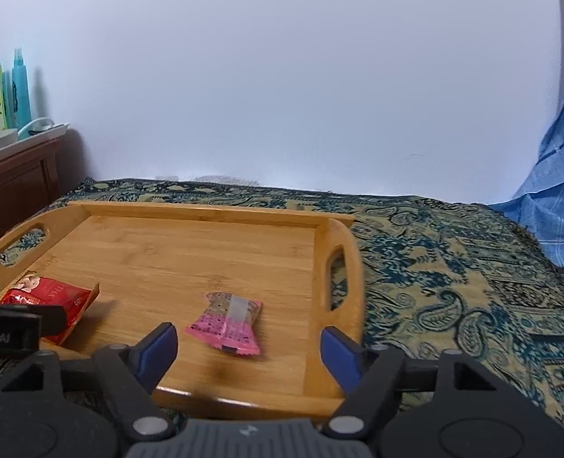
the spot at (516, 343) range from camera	8.8 inches.
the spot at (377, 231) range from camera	15.8 inches.
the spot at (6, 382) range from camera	2.2 inches.
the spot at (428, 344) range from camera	8.8 inches.
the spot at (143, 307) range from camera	9.5 inches.
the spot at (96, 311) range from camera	9.2 inches.
